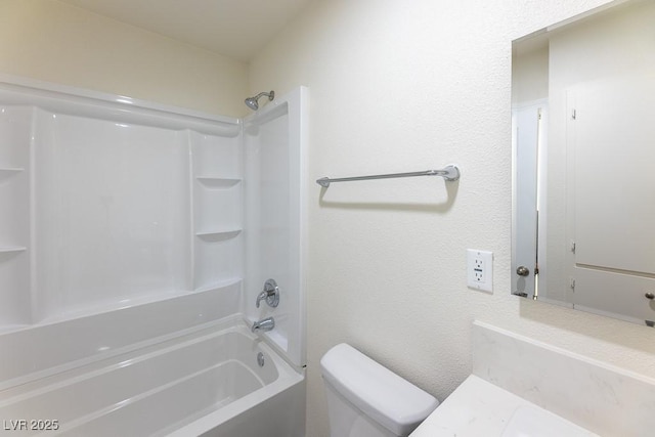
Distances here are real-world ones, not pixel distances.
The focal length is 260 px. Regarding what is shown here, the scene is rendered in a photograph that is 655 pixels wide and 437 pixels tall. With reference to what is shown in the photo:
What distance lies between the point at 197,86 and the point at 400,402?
2.21 meters

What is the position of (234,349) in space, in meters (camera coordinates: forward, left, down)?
(1.94, 0.69, 0.98)

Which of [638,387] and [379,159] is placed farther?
[379,159]

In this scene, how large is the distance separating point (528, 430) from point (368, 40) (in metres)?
1.34

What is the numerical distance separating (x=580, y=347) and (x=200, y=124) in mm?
2200

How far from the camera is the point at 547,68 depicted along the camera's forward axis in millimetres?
651

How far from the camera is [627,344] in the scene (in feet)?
1.82

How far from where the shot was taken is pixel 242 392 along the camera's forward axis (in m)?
1.80

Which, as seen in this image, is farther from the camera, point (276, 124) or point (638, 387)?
point (276, 124)

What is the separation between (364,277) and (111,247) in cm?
160

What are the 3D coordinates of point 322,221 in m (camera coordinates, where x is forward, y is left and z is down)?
(1.34, 0.02, 0.02)

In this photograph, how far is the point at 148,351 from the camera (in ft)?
5.50

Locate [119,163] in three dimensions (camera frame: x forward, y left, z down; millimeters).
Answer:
(1635, 1311, -348)

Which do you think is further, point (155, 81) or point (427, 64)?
point (155, 81)

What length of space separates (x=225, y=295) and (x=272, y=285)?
1.70 ft

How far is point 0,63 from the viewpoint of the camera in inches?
51.2

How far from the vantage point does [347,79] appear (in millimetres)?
1175

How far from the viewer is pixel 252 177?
6.64ft

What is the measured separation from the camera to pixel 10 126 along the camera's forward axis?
1336mm

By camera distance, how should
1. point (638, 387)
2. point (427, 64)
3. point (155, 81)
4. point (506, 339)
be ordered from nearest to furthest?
point (638, 387) < point (506, 339) < point (427, 64) < point (155, 81)

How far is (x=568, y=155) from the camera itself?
2.07 ft

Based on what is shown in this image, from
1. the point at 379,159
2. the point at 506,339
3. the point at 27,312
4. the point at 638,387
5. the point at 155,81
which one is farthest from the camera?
the point at 155,81

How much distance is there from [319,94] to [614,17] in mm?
1036
